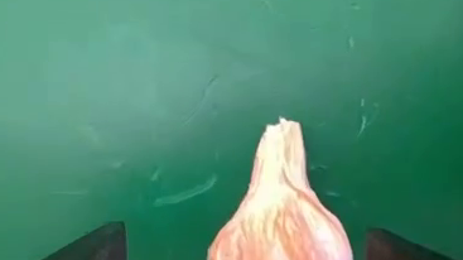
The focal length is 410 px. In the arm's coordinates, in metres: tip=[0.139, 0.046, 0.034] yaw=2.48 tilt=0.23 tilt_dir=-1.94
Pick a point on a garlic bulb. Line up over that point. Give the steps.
Garlic bulb: at (281, 250)
Going straight down, the gripper lands at: (249, 220)
Gap right in the image ≈ 0.010 m
Gap up in the image ≈ -0.008 m
Image right, in the arm's axes = (cos(yaw), sin(yaw)) = (cos(2.48), sin(2.48)) = (-0.789, 0.614)
Image up, in the arm's axes = (-sin(yaw), cos(yaw)) = (-0.614, -0.789)
Move = gap right * image right + gap up * image up = 0.010 * (-0.789, 0.614) + (-0.008) * (-0.614, -0.789) = (-0.003, 0.012) m
Goal = tip + move = (0.139, 0.046) + (-0.003, 0.012) = (0.136, 0.058) m
Distance to move = sqrt((-0.003)^2 + 0.012^2) = 0.012 m
Lined up before the move (within 0.02 m)? 0.012 < 0.02, so yes
